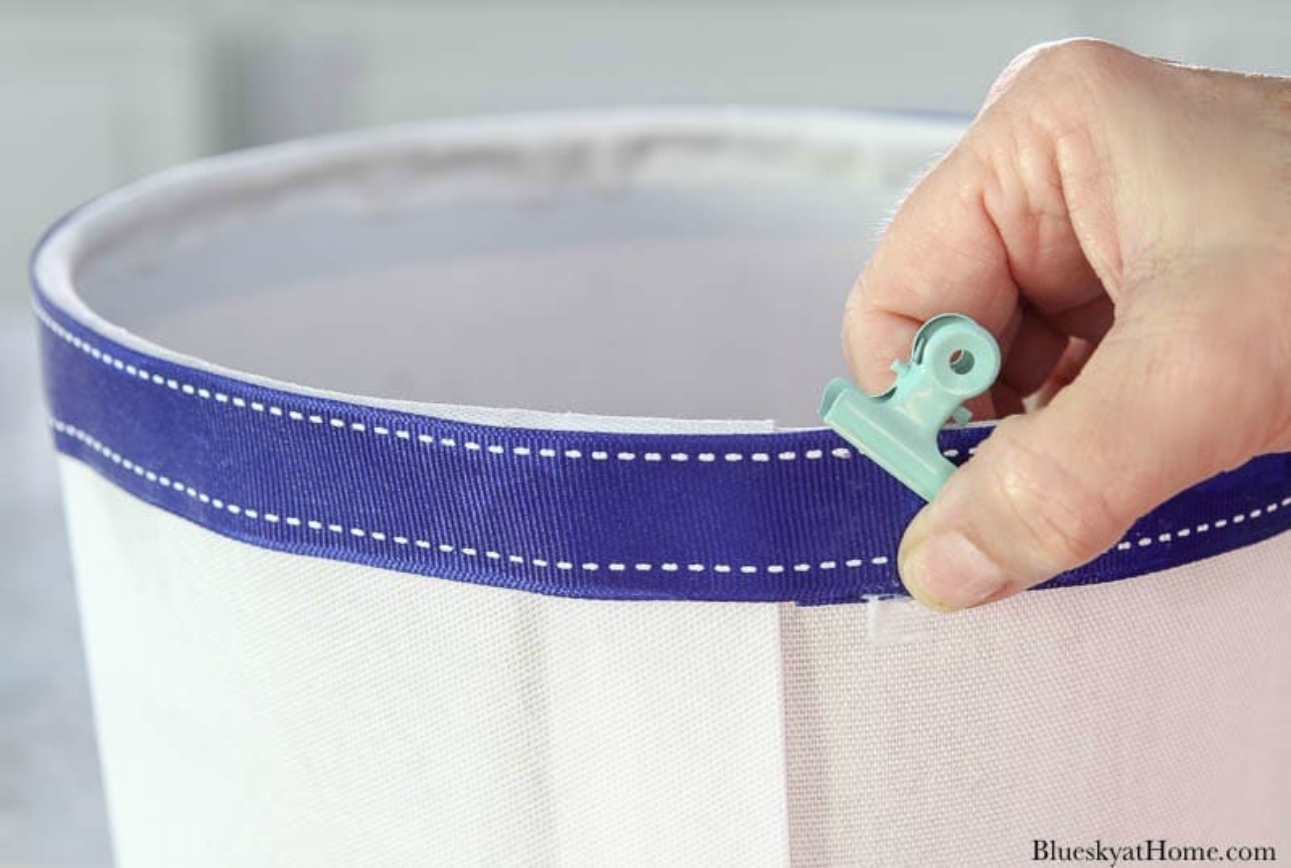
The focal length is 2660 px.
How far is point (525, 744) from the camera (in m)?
0.403
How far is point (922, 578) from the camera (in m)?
0.386
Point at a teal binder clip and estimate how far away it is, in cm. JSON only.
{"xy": [917, 402], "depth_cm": 38.8}
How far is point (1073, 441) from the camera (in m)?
0.384
